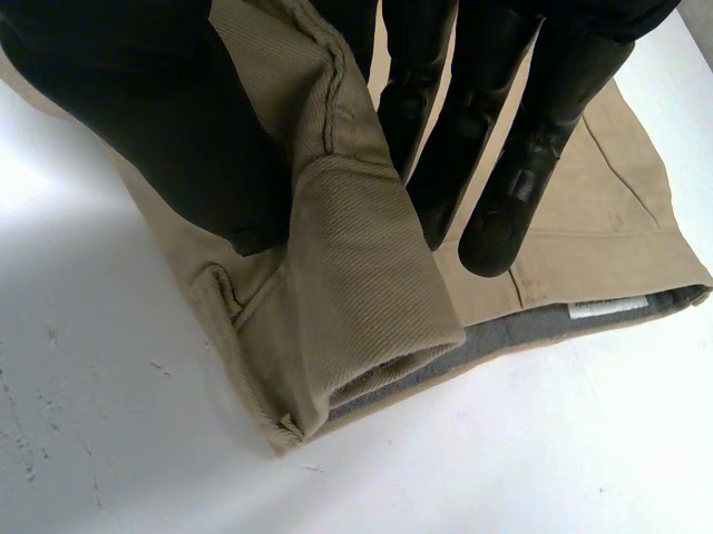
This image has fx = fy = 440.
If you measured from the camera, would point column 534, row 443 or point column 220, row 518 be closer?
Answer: point column 220, row 518
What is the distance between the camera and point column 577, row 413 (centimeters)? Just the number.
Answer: 23.0
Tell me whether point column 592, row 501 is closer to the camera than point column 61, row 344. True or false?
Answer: False
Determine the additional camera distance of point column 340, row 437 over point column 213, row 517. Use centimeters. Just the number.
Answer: 2.9
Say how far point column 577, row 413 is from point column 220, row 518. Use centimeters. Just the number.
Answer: 18.7
